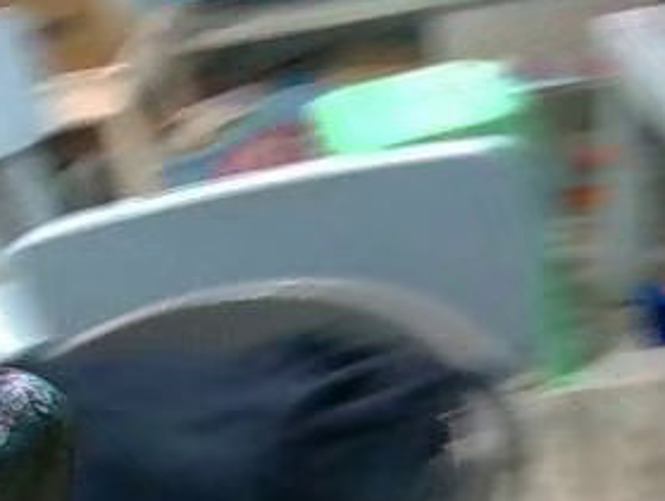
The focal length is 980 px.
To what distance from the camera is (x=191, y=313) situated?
0.656 m

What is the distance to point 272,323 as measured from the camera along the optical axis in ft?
2.157

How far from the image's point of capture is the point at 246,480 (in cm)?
35.6

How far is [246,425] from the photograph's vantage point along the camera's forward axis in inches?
15.11

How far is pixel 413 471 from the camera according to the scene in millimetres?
394

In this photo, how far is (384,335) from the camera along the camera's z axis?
0.621 meters
